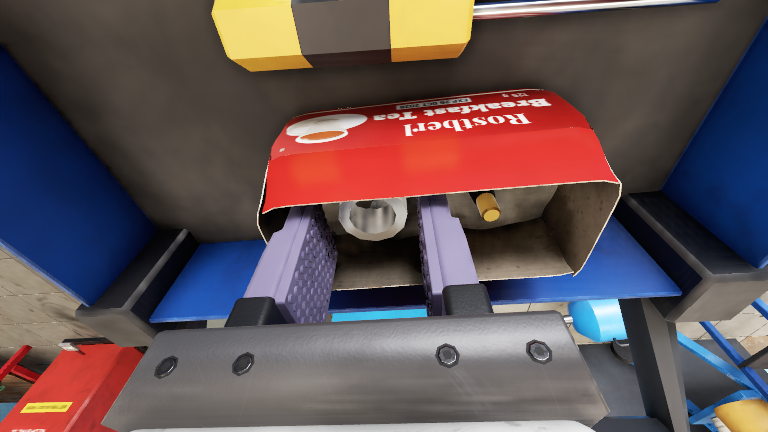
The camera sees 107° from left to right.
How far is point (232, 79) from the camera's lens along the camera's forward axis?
0.15 m

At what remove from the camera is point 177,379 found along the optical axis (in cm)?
6.1

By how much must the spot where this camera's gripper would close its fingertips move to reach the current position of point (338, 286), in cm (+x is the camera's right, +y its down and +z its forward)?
(-1.7, 3.1, 0.7)

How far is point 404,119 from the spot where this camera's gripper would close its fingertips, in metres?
0.05

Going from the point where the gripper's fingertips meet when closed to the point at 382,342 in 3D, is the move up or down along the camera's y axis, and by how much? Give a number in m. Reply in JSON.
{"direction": "down", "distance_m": 0.024}

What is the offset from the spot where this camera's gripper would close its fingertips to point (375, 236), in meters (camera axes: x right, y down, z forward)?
(0.001, 0.007, 0.013)

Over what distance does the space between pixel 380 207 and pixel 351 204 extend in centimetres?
2.9

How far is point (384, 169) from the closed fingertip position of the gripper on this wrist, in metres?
0.03

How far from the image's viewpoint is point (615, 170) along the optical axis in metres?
0.18

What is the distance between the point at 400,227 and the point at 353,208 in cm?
2.6

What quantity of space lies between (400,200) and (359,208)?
0.03 m

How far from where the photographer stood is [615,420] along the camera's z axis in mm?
192

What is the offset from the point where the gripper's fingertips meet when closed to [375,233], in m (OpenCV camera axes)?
(0.001, 0.005, 0.011)

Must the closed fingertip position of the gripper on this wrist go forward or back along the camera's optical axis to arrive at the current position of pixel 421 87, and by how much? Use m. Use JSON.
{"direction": "forward", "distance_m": 0.021}

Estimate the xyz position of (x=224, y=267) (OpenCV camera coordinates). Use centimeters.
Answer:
(-11.6, 3.8, 21.0)

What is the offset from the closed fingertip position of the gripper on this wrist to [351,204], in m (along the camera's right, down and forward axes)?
(-0.010, -0.008, -0.001)

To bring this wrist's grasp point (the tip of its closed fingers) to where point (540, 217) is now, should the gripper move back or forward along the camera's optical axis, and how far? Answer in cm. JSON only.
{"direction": "forward", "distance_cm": 3.3}

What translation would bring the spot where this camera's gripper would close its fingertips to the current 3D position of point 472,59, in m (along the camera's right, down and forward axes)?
(0.049, -0.081, 0.012)

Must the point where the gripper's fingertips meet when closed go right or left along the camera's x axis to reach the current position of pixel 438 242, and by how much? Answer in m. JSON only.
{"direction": "right", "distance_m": 0.022}

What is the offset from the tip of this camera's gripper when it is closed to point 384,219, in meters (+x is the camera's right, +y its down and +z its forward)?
(0.005, -0.001, 0.017)
